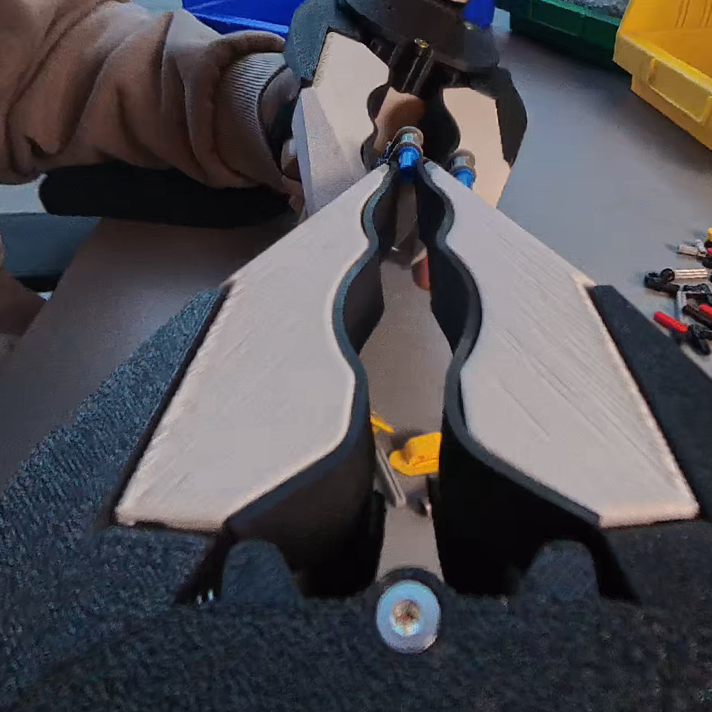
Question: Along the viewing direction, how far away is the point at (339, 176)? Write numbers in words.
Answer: one hundred sixty-one millimetres

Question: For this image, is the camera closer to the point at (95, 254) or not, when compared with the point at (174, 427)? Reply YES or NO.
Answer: NO

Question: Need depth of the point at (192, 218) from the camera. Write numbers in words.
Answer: three hundred fifty-nine millimetres

